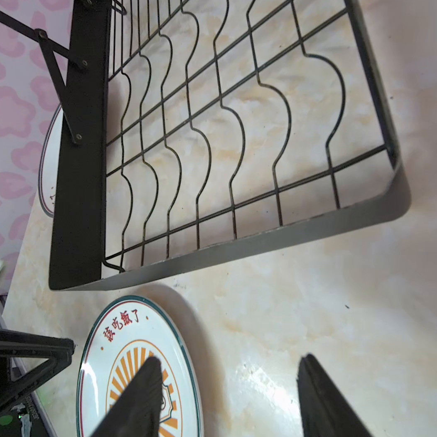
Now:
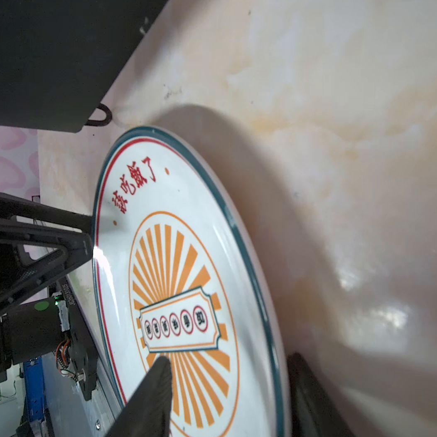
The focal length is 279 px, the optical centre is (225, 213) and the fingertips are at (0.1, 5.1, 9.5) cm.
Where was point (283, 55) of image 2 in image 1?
[241, 300]
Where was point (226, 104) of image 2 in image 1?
[212, 308]
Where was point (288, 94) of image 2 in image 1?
[242, 318]
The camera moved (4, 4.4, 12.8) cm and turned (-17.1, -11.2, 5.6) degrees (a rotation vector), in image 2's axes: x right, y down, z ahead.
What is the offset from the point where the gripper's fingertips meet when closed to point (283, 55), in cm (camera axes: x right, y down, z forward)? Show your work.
Match in image 1: (241, 300)
Lens distortion: small, but non-square pixels can throw off triangulation
Depth ≈ 9.4 cm
Right of the camera ≈ 2.0 cm
Down from the camera ≈ -5.0 cm
Offset = (right, down, depth) - fingertips = (2.0, -5.0, 9.4) - (0.1, 5.1, 9.5) = (1.9, -10.1, -0.1) cm
Is that point where the fingertips would close? no
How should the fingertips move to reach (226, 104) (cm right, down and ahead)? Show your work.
Match in image 1: (212, 308)
Lens distortion: small, but non-square pixels can throw off triangulation
Depth ≈ 11.8 cm
Right of the camera ≈ 0.0 cm
Down from the camera ≈ -4.3 cm
Offset = (right, down, depth) - fingertips = (0.0, -4.3, 11.8) - (0.1, 5.1, 9.5) = (-0.1, -9.4, 2.3) cm
Is that point where the fingertips would close? no
